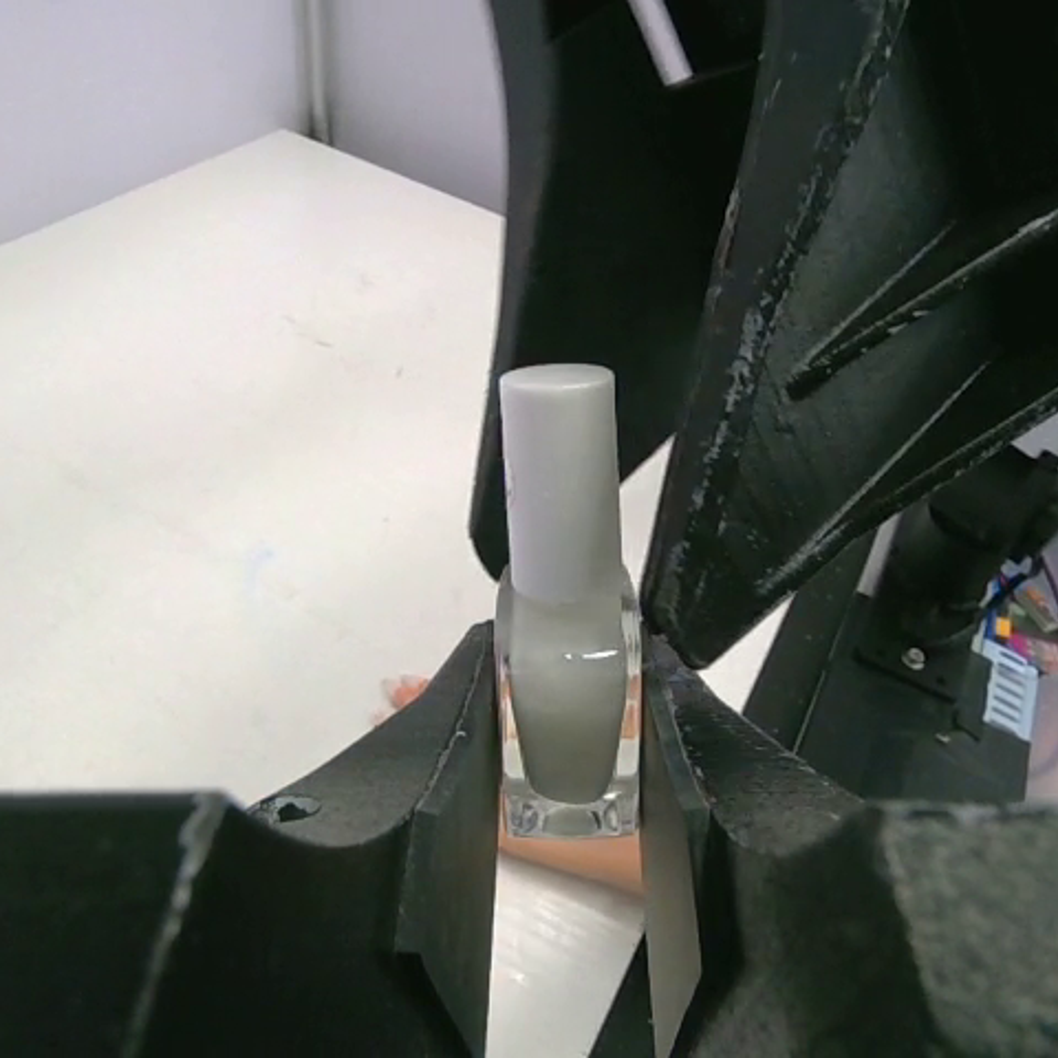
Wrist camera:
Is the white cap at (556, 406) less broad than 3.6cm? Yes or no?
Yes
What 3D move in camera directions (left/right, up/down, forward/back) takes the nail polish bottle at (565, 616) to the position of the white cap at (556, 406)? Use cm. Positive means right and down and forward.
(-0.1, -2.8, -1.8)
